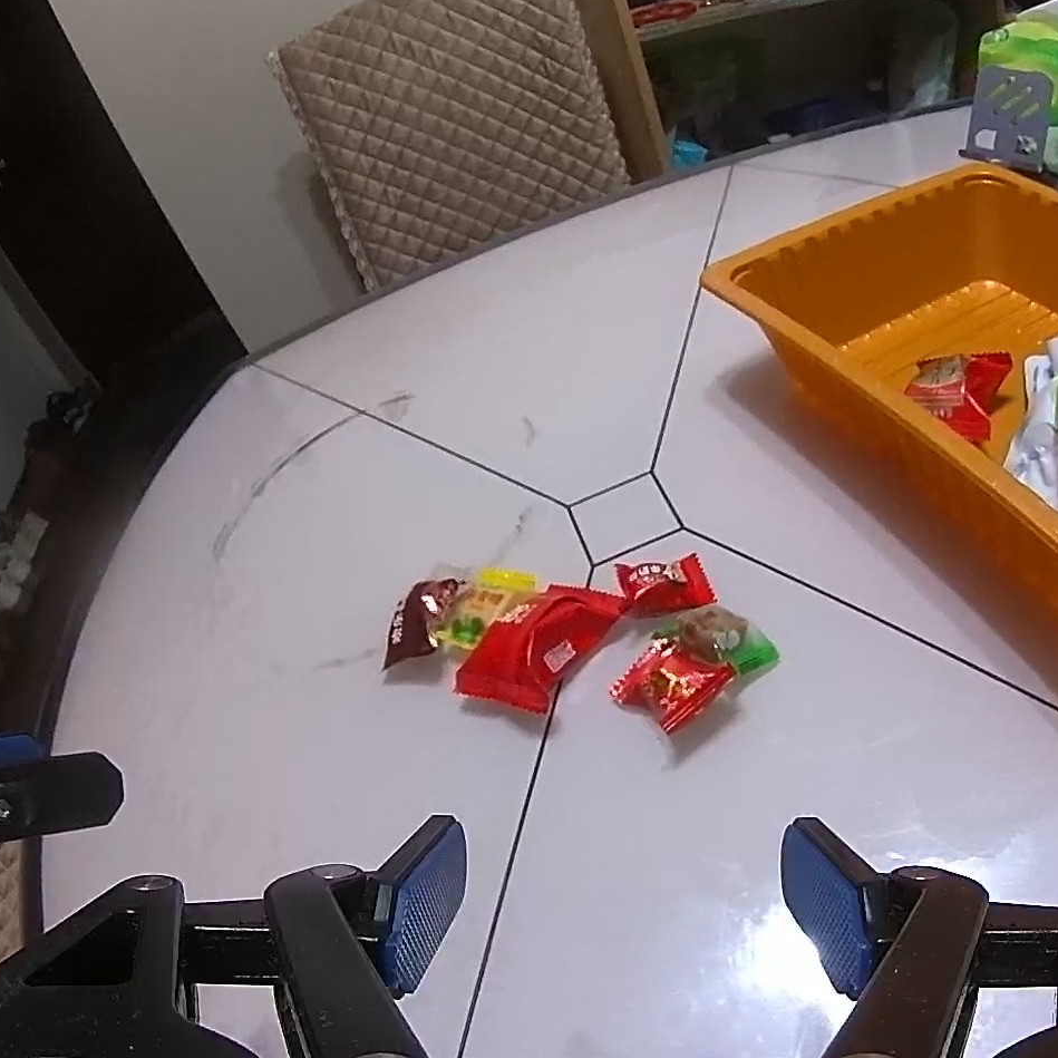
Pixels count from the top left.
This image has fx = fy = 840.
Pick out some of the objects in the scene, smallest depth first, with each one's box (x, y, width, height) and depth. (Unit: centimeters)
1. red candy packet: [611, 639, 125, 96]; 30.9 cm
2. green candy packet: [654, 604, 125, 73]; 31.4 cm
3. red candy packet: [455, 585, 170, 129]; 32.6 cm
4. red candy packet: [615, 554, 101, 63]; 33.8 cm
5. red candy packet: [905, 352, 108, 93]; 34.2 cm
6. yellow candy packet: [435, 566, 102, 86]; 37.0 cm

